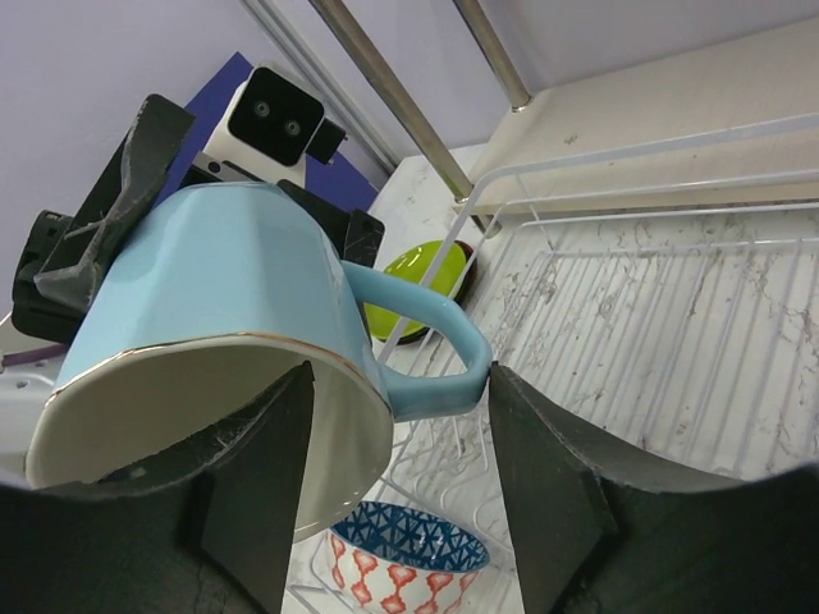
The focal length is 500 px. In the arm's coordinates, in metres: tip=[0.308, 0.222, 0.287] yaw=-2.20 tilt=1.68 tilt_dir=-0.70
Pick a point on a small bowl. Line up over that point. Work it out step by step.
Small bowl: pixel (399, 569)
Spot straight below the gripper: (400, 378)
Gap right in the image ≈ -0.112 m
Gap up in the image ≈ 0.016 m (measured in the arm's xy plane; from this camera angle, the point appears below the landing spot)
Image right, in the arm's axes = (cos(yaw), sin(yaw)) = (cos(-2.20), sin(-2.20)) = (-0.589, -0.808)
Image up, in the arm's axes = (-sin(yaw), cos(yaw)) = (0.808, -0.589)
Move = gap right × image right + gap up × image up = -0.112 × (-0.589, -0.808) + 0.016 × (0.808, -0.589) = (0.079, 0.081) m
Goal = tip + move = (0.308, 0.222) + (0.079, 0.081) = (0.387, 0.303) m
Distance to move = √(0.079² + 0.081²) = 0.113 m
Lined up to begin with (within 0.02 m)? 0.113 ≥ 0.02, so no
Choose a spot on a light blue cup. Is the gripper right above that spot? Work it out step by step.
Light blue cup: pixel (228, 291)
Spot straight below the gripper: (400, 378)
Gap right in the image ≈ -0.005 m
Gap up in the image ≈ -0.014 m (measured in the arm's xy plane; from this camera angle, the point appears above the landing spot)
Image right, in the arm's axes = (cos(yaw), sin(yaw)) = (cos(-2.20), sin(-2.20)) = (-0.589, -0.808)
Image up, in the arm's axes = (-sin(yaw), cos(yaw)) = (0.808, -0.589)
Move = gap right × image right + gap up × image up = -0.005 × (-0.589, -0.808) + (-0.014) × (0.808, -0.589) = (-0.008, 0.012) m
Goal = tip + move = (0.308, 0.222) + (-0.008, 0.012) = (0.300, 0.234) m
Distance to move = √((-0.008)² + 0.012²) = 0.014 m
Lined up (within 0.02 m)? 0.014 < 0.02, so yes
